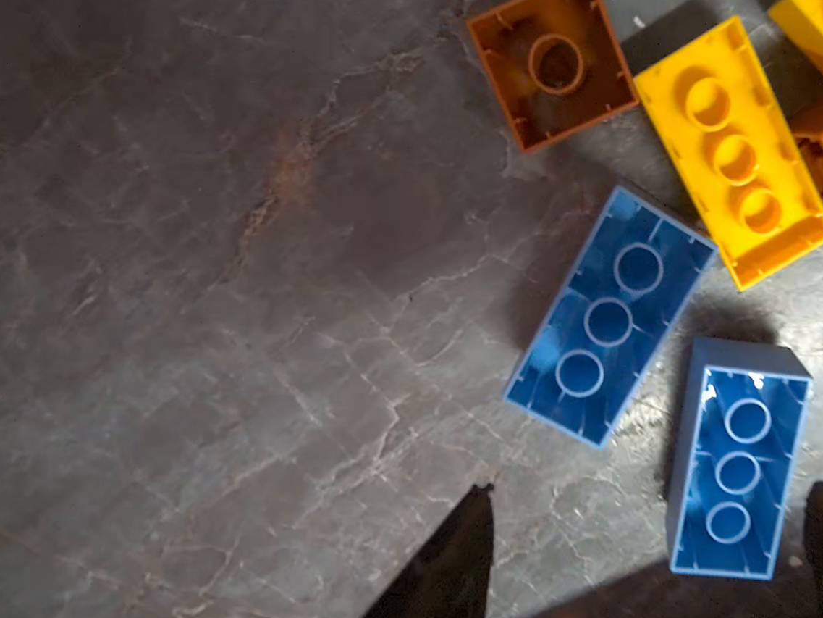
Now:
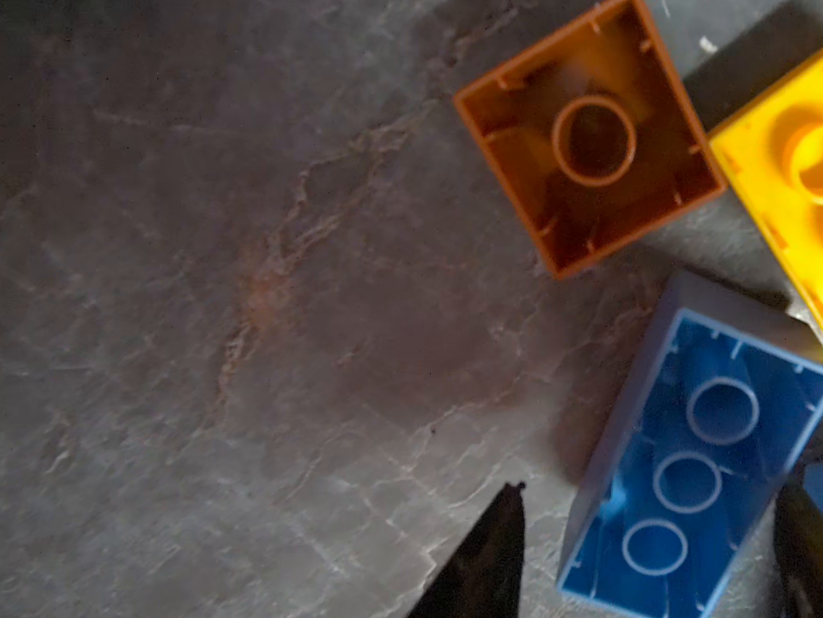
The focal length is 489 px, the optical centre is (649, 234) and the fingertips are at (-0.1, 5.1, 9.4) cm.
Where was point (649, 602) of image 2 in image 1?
[570, 418]
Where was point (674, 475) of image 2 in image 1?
[599, 318]
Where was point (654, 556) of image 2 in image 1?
[578, 380]
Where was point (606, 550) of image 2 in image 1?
[544, 373]
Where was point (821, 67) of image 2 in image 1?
[706, 37]
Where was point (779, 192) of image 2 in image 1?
[680, 124]
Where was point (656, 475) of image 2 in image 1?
[586, 315]
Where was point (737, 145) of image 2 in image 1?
[651, 85]
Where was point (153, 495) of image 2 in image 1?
[161, 341]
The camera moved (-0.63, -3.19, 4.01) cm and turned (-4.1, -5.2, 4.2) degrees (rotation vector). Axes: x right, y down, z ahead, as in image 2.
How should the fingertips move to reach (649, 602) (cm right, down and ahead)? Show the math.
Match in image 1: (570, 418)
Lens distortion: small
With the camera's turn undone = (570, 418) rotated by (4.1, 5.2, -4.2) degrees = (628, 381)
Disparity in y = 381 - 602 = -221 px
Pixels from centre = 381 - 234 = 147 px
Depth = (focal length * move down - pixels from centre * move ahead) / disparity = (489 * (-3.19) - 147 * 4.01) / (-221) = (-1559.91 - 589.47) / (-221) = -2149.38 / (-221) = 9.7 cm
Right of the camera ≈ 0.0 cm
Down from the camera ≈ 6.9 cm
From the fingertips = (right, down, depth) - fingertips = (0.0, 6.9, 9.7) - (-0.1, 5.1, 9.4) = (0.1, 1.8, 0.3) cm
Would the fingertips close on that exact spot? maybe
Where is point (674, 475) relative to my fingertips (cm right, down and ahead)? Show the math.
Match in image 1: (599, 318)
Lens distortion: small
With the camera's turn undone = (599, 318) rotated by (4.1, 5.2, -4.2) degrees = (649, 284)
Disparity in y = 284 - 475 = -191 px
Pixels from centre = 284 - 234 = 50 px
Depth = (focal length * move down - pixels from centre * move ahead) / disparity = (489 * (-3.19) - 50 * 4.01) / (-191) = (-1559.91 - 200.5) / (-191) = -1760.41 / (-191) = 9.2 cm
Right of the camera ≈ 0.5 cm
Down from the camera ≈ 4.3 cm
From the fingertips = (right, down, depth) - fingertips = (0.5, 4.3, 9.2) - (-0.1, 5.1, 9.4) = (0.6, -0.8, -0.2) cm
Would the fingertips close on that exact spot? yes
